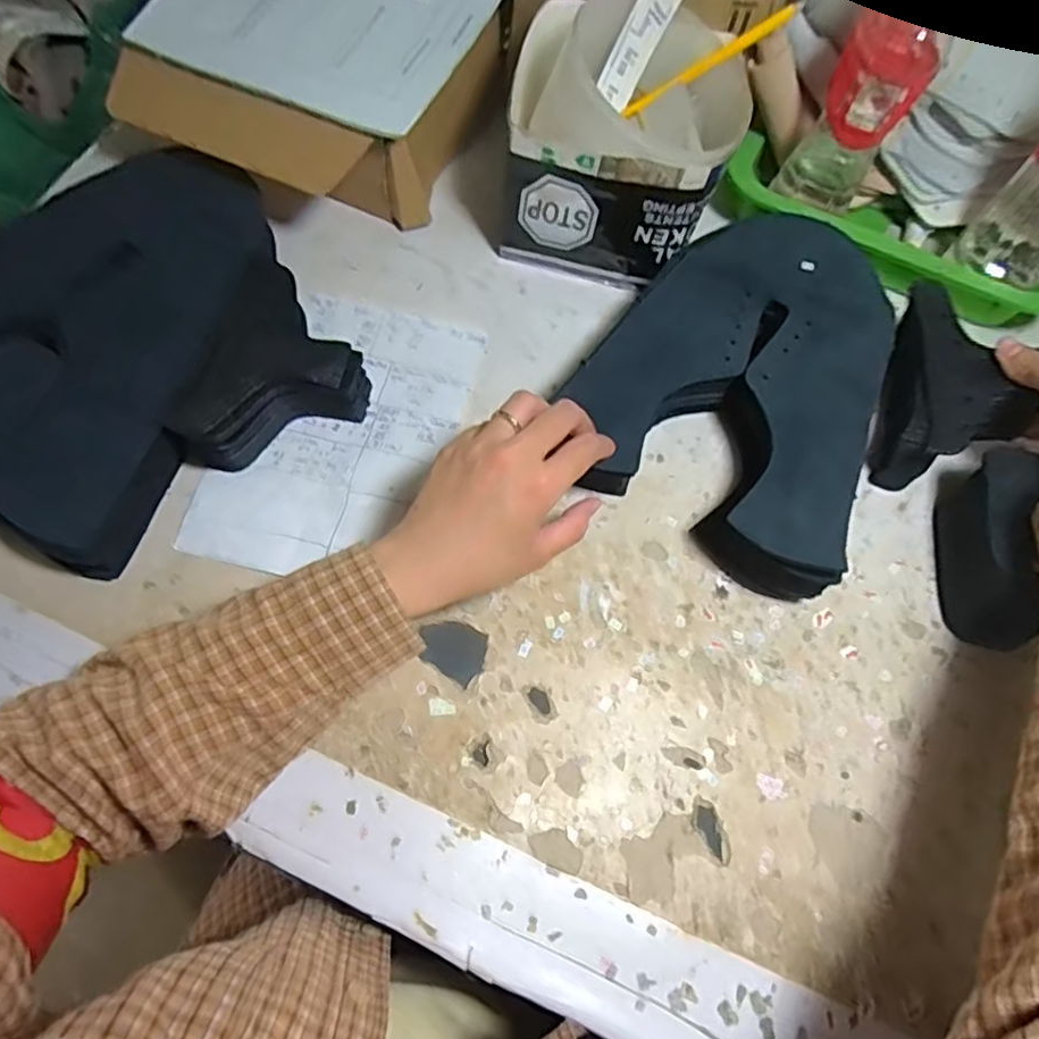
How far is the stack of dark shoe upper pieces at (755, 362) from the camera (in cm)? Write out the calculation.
Edge pixels: (762, 214), (765, 597)
Actual size: about 25.2 cm
Size in pixels = sqrt((765 - 762)^2 + (597 - 214)^2) = 383 px
Focal length: about 660 px
Depth = focal length * actual size / size in pixels = 660 * 25.2 / 383 = 43.4 cm
